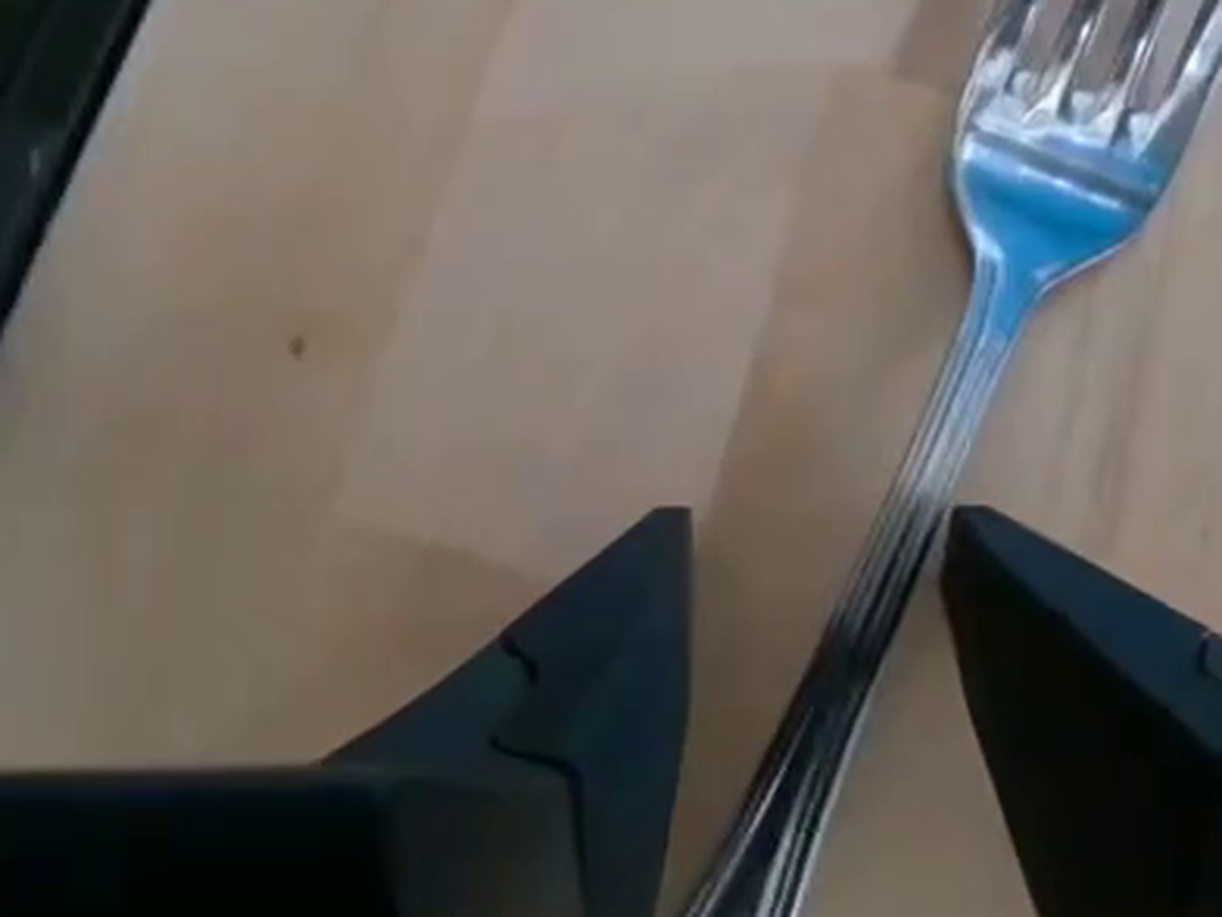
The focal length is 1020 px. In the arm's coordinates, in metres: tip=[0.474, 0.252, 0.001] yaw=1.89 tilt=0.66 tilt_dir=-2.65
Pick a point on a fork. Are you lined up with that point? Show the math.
Fork: pixel (1070, 138)
Spot straight below the gripper: (836, 552)
Gap right in the picture ≈ 0.028 m
Gap up in the picture ≈ 0.047 m
Picture right, in the arm's axes = (cos(yaw), sin(yaw)) = (cos(1.89), sin(1.89)) = (-0.314, 0.949)
Picture up, in the arm's axes = (-sin(yaw), cos(yaw)) = (-0.949, -0.314)
Move = gap right × picture right + gap up × picture up = 0.028 × (-0.314, 0.949) + 0.047 × (-0.949, -0.314) = (-0.053, 0.012) m
Target = tip + move = (0.474, 0.252) + (-0.053, 0.012) = (0.421, 0.264) m
Distance to move = √((-0.053)² + 0.012²) = 0.054 m
Lined up (within 0.02 m)? 0.054 ≥ 0.02, so no
